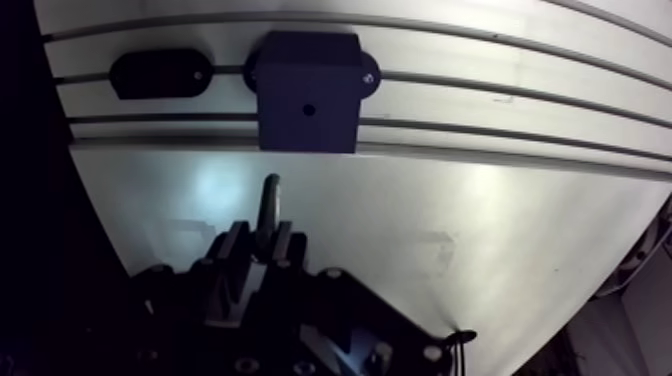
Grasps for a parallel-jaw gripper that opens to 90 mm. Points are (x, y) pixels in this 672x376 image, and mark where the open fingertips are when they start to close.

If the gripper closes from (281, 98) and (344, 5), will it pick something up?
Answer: No

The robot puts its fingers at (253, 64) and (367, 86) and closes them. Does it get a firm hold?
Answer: Yes

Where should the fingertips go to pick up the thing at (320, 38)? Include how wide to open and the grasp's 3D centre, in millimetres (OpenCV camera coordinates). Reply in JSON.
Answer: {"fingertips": [[254, 89], [368, 94]], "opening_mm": 90, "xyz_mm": [-16, -84, 292]}

